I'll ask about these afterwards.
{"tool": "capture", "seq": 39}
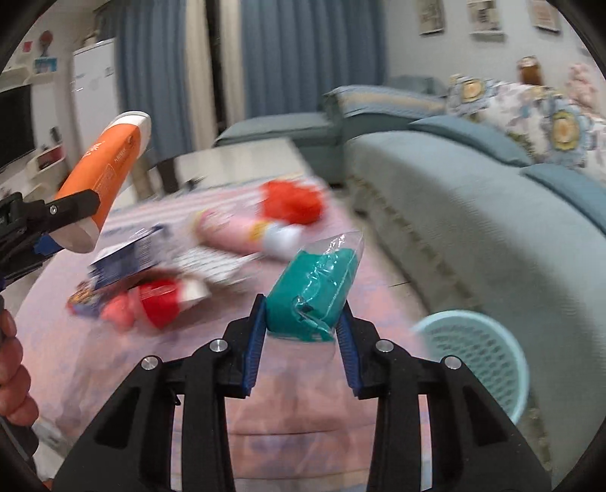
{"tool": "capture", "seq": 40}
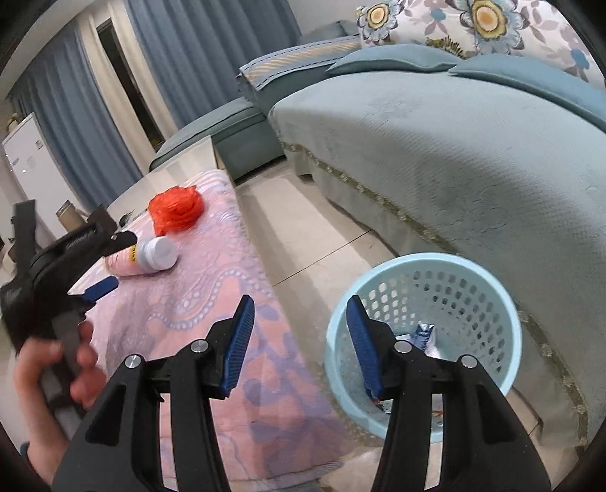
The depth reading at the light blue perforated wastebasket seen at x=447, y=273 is 12.3 in.
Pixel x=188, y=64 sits 58.3 in from the camera.
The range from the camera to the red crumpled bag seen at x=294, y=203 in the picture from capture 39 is 12.9 in.
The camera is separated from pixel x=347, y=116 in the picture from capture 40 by 18.4 in.
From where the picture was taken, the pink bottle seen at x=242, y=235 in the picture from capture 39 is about 11.0 in away.
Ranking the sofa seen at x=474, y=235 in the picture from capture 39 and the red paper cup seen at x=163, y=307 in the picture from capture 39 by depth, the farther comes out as the sofa.
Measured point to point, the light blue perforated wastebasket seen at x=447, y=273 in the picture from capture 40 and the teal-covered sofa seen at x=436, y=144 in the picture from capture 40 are 7.8 in apart.
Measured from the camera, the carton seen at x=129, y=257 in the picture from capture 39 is 7.9 in away.
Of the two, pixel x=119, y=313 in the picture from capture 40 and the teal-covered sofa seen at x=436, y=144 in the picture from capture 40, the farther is the teal-covered sofa seen at x=436, y=144 in the picture from capture 40.
